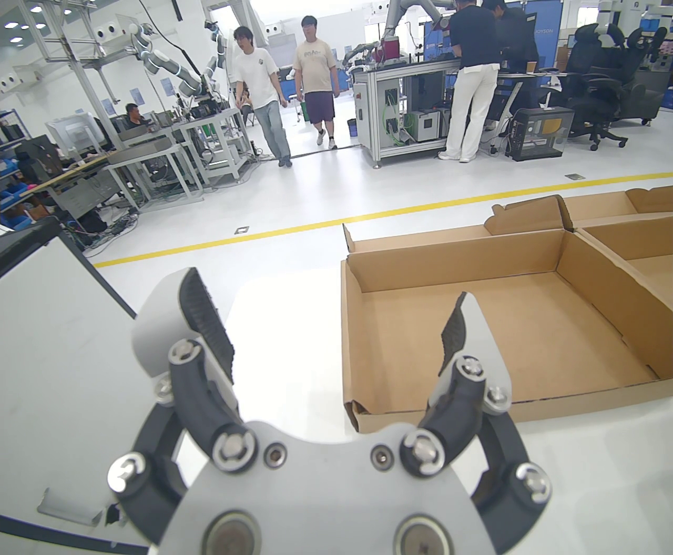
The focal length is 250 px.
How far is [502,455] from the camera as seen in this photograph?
0.07 meters

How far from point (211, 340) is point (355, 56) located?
16.096ft

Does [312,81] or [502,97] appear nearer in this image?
[502,97]

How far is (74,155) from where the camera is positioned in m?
2.78

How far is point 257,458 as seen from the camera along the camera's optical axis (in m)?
0.06

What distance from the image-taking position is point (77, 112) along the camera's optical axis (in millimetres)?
3260

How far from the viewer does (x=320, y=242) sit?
191.5 cm

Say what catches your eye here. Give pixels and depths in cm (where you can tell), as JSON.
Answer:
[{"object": "floor", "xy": [421, 178], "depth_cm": 245.6}, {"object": "open cardboard box", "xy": [499, 337]}, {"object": "white tabletop", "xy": [578, 473], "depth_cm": 18.7}]

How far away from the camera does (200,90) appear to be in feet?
9.81

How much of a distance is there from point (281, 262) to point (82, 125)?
3451 millimetres

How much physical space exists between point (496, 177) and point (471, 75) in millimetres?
928

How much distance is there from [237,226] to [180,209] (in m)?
1.20

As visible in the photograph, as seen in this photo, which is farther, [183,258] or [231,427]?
[183,258]

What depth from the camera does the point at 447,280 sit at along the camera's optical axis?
14.93 inches

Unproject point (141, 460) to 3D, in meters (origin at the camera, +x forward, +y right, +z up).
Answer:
(0.062, -0.049, -0.047)

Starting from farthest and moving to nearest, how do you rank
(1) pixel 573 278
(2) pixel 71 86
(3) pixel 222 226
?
(2) pixel 71 86 → (3) pixel 222 226 → (1) pixel 573 278

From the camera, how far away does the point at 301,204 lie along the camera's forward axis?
2.50 m

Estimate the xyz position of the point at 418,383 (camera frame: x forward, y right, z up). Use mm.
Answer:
(273, 99, -112)
